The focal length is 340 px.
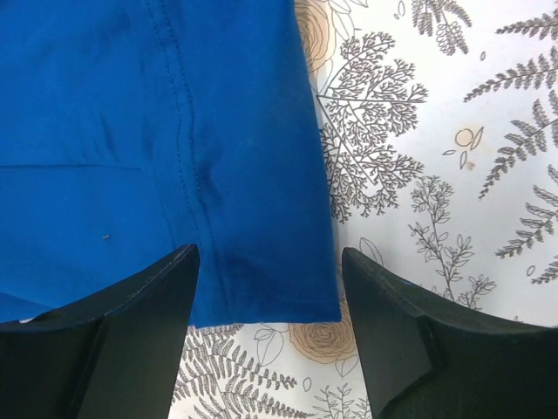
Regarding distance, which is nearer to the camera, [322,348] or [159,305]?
[159,305]

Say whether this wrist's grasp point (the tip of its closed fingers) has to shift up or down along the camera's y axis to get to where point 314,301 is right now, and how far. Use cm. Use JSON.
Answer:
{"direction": "down", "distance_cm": 2.7}

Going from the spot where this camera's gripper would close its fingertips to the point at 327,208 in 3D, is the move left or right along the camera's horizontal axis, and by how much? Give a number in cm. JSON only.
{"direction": "right", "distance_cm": 2.8}

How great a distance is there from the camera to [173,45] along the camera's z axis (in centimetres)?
16.0

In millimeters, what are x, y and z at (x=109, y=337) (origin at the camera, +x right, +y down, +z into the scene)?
(-34, 26, 70)

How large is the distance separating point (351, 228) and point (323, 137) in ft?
0.15

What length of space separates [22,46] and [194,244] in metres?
0.15

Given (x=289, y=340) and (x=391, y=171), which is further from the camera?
(x=289, y=340)

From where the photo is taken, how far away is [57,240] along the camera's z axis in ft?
0.67

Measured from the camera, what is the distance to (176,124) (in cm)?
16.7

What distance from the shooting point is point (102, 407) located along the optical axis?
7.1cm

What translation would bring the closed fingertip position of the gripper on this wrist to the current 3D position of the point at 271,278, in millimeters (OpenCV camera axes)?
(1, 16, 26)

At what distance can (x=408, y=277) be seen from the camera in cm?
16.7

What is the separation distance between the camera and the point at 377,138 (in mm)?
157

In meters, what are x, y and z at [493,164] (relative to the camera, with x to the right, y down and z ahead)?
(0.097, -0.021, 0.148)

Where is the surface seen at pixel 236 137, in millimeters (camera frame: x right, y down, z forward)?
(-17, -35, 162)

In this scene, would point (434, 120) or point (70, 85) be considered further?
point (70, 85)

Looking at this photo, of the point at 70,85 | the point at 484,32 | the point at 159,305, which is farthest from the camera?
the point at 70,85

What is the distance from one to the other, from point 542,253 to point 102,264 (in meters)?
0.23

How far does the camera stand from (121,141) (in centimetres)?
18.1

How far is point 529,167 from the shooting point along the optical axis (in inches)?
5.72

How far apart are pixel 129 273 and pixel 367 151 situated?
14.6cm

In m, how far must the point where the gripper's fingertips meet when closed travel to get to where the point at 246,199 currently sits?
0.03

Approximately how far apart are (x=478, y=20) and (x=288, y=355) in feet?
0.60

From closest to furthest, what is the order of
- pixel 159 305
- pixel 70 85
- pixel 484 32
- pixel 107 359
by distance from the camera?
pixel 107 359 → pixel 159 305 → pixel 484 32 → pixel 70 85

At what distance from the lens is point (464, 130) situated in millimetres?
148

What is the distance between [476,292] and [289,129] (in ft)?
0.39
